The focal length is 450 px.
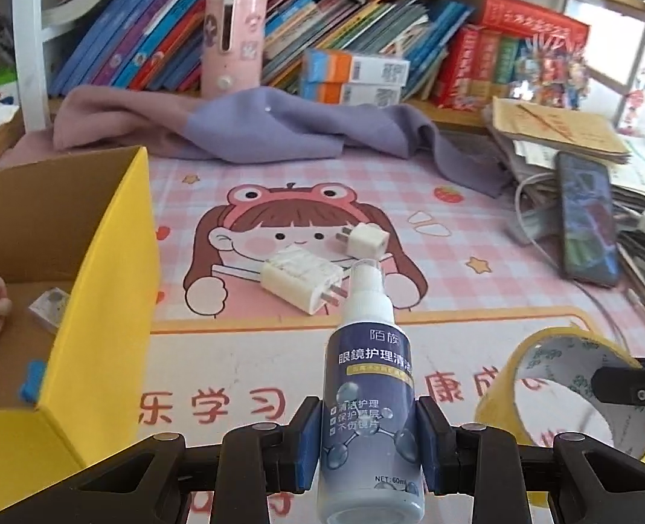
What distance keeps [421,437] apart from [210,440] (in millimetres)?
172

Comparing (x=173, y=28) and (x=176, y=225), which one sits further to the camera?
(x=173, y=28)

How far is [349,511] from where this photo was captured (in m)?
0.11

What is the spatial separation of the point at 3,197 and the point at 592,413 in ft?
1.58

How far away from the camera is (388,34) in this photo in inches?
24.32

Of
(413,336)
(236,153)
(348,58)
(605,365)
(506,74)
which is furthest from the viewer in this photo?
(506,74)

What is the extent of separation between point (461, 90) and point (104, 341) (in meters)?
0.67

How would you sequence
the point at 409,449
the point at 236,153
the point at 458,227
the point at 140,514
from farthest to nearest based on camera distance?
the point at 236,153
the point at 458,227
the point at 409,449
the point at 140,514

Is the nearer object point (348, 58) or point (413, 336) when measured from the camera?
point (413, 336)

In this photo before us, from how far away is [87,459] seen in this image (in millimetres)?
156

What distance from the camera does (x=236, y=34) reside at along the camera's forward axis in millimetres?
518

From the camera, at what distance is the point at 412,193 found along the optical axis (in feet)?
1.71

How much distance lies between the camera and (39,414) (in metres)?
0.13

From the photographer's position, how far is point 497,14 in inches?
24.23

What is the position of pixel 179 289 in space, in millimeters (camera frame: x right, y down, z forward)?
(-117, 21, 354)

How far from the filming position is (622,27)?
2.014ft

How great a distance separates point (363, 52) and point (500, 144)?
0.24m

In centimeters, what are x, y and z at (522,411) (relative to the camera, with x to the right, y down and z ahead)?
(14.1, 10.5, 28.4)

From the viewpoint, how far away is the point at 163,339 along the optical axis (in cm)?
31.1

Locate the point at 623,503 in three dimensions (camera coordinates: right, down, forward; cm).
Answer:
(4.9, 4.0, 5.4)

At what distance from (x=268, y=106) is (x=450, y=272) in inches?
11.93
